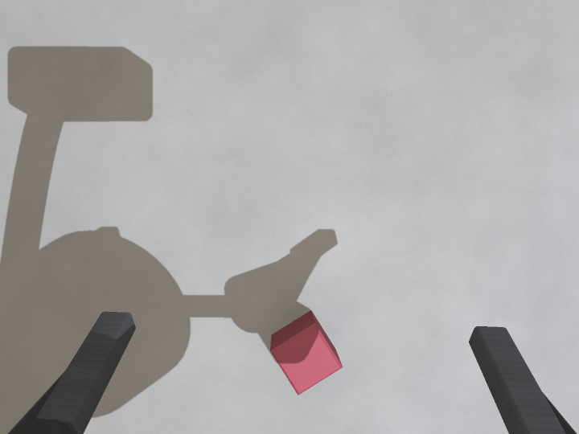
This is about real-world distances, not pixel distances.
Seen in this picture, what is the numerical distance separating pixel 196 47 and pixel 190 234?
9.7 centimetres

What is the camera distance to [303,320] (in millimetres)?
182

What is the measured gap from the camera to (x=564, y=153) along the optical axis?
194 mm

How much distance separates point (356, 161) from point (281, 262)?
0.066 meters

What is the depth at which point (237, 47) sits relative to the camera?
0.621 feet

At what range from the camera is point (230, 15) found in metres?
0.189

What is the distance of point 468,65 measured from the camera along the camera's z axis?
0.630ft

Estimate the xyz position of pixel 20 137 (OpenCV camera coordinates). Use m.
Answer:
(-0.139, -0.041, 0.188)

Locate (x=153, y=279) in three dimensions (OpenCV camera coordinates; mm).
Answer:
(-71, 32, 190)

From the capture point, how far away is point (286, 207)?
191 millimetres

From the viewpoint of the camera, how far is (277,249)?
19.1 centimetres

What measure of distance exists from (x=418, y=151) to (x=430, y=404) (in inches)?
5.30

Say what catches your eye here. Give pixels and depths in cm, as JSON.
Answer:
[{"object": "block", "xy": [305, 353], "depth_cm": 16.7}]

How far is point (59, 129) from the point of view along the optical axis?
188 millimetres

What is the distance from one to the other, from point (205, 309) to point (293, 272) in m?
0.050
